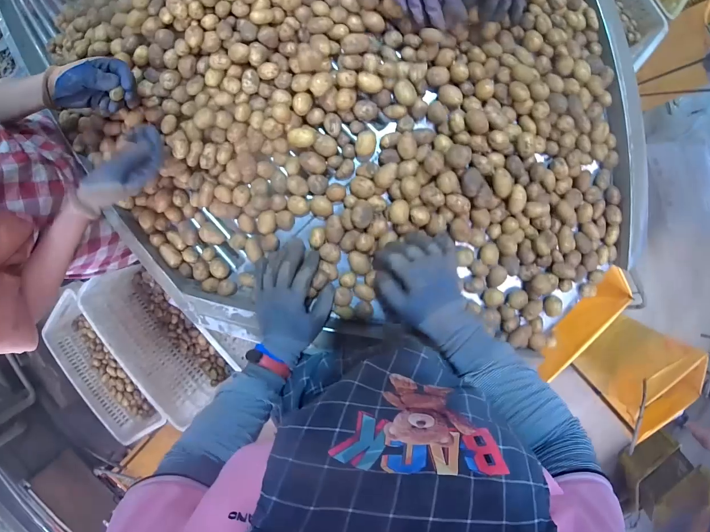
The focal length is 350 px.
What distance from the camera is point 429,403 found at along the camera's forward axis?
12.12 inches

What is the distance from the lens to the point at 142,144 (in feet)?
1.214

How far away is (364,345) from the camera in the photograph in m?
0.485

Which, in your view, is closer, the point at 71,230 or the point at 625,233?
the point at 71,230

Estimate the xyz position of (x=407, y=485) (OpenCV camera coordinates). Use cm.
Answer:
(4.1, 15.6, 21.1)

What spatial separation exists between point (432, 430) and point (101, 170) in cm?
47.0

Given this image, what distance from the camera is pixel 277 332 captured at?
0.473m

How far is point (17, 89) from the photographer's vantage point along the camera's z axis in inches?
10.67

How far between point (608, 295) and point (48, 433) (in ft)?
10.078

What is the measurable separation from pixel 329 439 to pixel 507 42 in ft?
1.859

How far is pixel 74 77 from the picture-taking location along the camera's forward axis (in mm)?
303

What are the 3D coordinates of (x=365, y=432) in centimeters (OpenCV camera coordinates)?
(1.2, 13.8, 26.7)

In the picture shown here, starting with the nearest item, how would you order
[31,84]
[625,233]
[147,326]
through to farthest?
[31,84]
[625,233]
[147,326]

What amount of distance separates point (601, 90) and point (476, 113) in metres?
0.254

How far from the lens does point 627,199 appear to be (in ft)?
1.530

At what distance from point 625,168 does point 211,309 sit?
2.426 ft

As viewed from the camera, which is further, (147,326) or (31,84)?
(147,326)

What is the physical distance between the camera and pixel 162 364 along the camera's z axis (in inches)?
39.90

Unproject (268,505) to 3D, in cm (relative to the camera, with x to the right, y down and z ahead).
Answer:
(-5.4, 17.2, 19.9)

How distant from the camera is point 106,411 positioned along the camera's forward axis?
0.979 m

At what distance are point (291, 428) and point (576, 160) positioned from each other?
53.4 cm

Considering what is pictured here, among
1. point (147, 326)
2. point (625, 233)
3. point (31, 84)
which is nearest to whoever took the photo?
point (31, 84)
